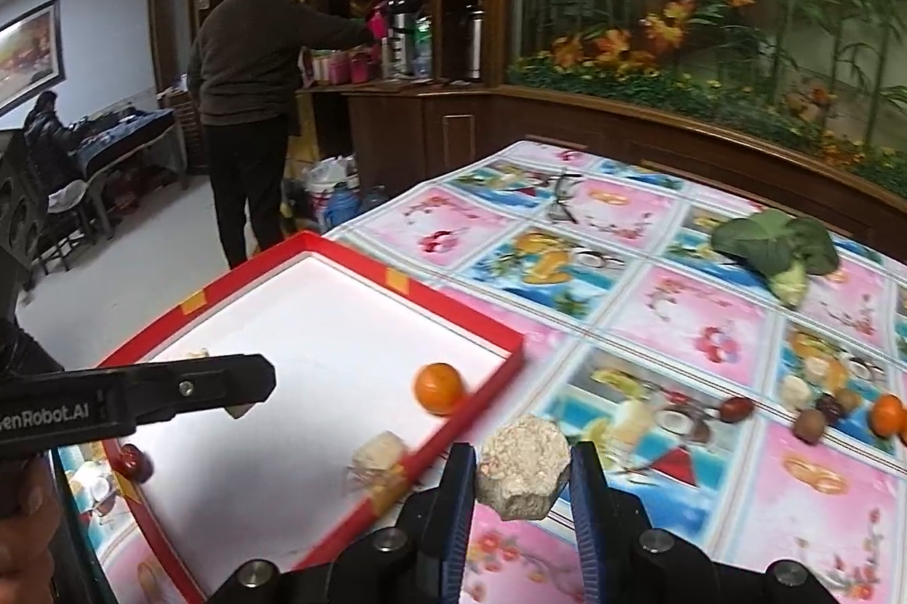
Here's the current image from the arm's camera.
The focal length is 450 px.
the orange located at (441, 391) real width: 3.0 cm
